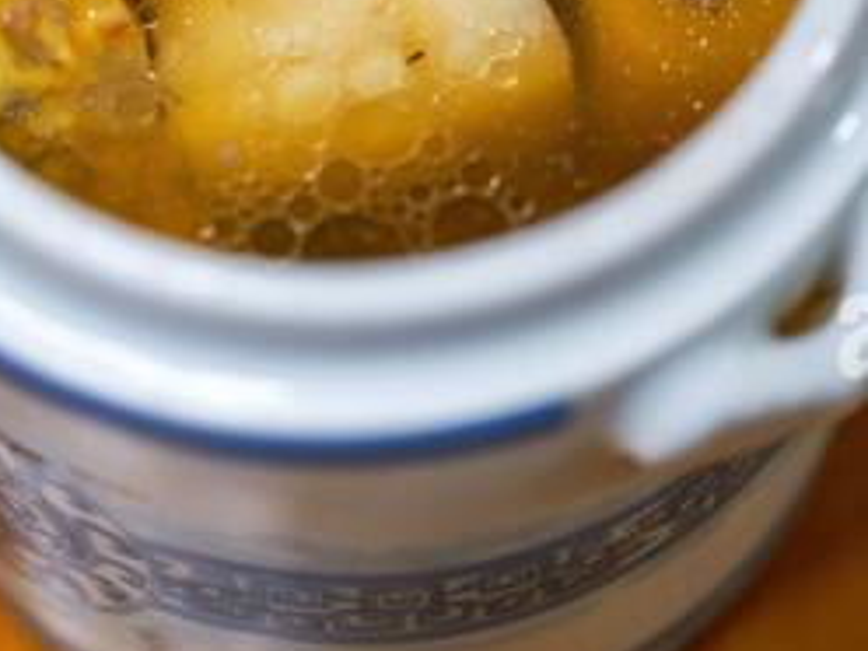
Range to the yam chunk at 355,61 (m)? approximately 0.36 m
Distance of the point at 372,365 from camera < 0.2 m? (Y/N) N
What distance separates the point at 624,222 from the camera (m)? approximately 0.33 m
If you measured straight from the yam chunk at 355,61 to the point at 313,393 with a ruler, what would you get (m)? approximately 0.04 m
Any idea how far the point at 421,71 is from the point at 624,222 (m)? approximately 0.04 m
